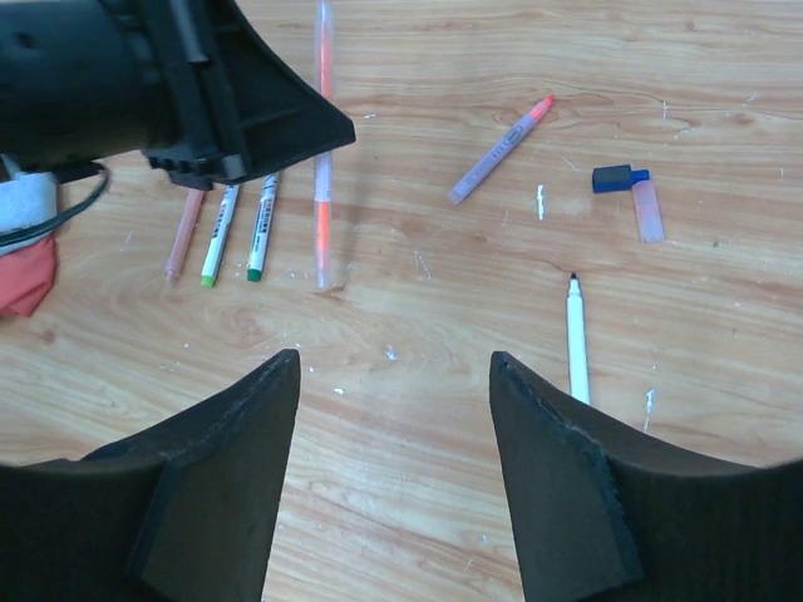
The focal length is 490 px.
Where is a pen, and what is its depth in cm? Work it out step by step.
Pixel: (525, 124)
Edge pixels: (452, 200), (552, 97)
Span in pixels = sqrt((552 - 452)^2 + (200 - 97)^2) = 144 px
True span: about 10.4 cm
Depth = focal length * true span / span in pixels = 490 * 10.4 / 144 = 35.4 cm
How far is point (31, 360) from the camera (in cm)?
41.1
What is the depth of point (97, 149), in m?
0.186
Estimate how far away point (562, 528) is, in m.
0.086
